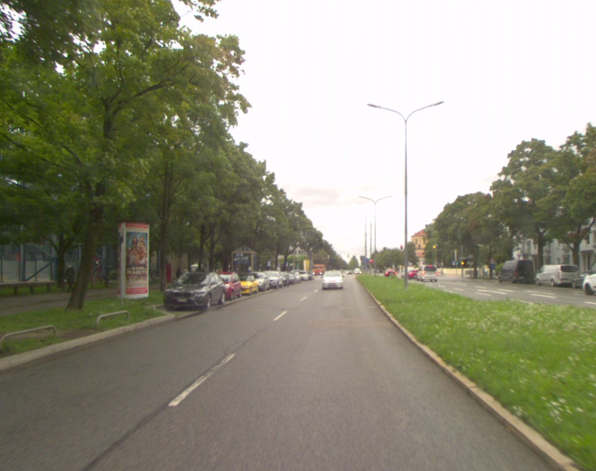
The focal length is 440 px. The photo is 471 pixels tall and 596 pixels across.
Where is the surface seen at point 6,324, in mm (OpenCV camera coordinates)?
(-8457, 2629, 13128)

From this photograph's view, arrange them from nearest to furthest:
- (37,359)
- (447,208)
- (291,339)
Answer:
(37,359) < (291,339) < (447,208)

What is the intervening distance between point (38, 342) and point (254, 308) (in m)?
9.77

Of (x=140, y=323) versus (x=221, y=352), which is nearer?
(x=221, y=352)

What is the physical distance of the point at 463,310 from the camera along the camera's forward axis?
41.4 ft

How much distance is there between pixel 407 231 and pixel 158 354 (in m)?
17.1

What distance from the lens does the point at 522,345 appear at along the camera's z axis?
6.49 meters

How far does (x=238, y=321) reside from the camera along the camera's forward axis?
1486cm

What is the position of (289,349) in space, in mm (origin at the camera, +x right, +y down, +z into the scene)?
(-170, 2466, 9346)

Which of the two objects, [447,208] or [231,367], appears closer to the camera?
[231,367]

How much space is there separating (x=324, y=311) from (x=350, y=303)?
327 cm

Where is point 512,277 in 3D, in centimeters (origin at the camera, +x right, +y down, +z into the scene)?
(2321, 460, 4620)

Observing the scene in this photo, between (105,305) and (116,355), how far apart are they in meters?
10.8

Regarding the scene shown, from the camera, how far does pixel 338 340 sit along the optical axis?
32.8 ft

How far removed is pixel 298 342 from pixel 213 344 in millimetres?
2005

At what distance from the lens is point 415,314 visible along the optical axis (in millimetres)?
12038

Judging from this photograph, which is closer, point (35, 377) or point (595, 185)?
point (35, 377)

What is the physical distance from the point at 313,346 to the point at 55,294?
21.8m

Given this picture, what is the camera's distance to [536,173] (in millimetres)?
45943

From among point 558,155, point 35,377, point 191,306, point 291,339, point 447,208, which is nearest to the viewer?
point 35,377

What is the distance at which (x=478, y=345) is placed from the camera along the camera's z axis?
24.2 ft

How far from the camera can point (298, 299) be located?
24934 mm

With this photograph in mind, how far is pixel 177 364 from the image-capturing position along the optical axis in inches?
324
